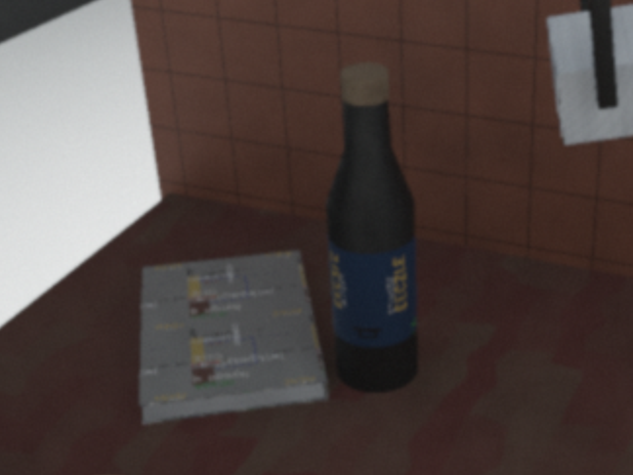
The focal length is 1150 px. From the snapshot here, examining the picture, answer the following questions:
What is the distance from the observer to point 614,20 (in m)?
0.659

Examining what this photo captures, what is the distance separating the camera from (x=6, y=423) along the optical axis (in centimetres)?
81.6

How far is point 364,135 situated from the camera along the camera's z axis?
2.406 ft

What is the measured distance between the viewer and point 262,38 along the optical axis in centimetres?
98.3

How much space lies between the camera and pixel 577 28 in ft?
2.170

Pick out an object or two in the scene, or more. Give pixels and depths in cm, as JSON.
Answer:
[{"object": "block", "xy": [581, 77], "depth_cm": 63.8}, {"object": "bottle", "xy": [372, 243], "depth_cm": 75.5}]
